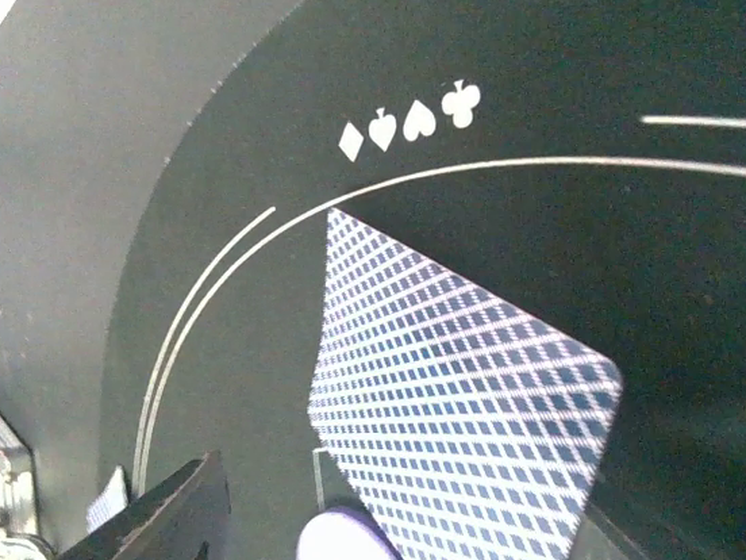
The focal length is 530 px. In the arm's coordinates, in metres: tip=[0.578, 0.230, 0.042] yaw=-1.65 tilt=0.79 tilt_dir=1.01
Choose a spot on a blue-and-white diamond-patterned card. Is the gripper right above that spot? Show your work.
Blue-and-white diamond-patterned card: pixel (460, 413)
Where the gripper would land: (422, 461)
Gap right in the image ~ 0.008 m
Gap up in the image ~ 0.012 m
Image right, in the arm's axes = (cos(yaw), sin(yaw)) = (cos(-1.65), sin(-1.65)) = (-0.079, -0.997)
Image up, in the arm's axes = (-sin(yaw), cos(yaw)) = (0.997, -0.079)
Move = gap right * image right + gap up * image up = 0.008 * (-0.079, -0.997) + 0.012 * (0.997, -0.079) = (0.011, -0.009) m
Target = tip + move = (0.578, 0.230) + (0.011, -0.009) = (0.589, 0.221) m
Length of the move = sqrt(0.011**2 + (-0.009)**2) = 0.014 m
Lined up (within 0.02 m)? 0.014 < 0.02, so yes
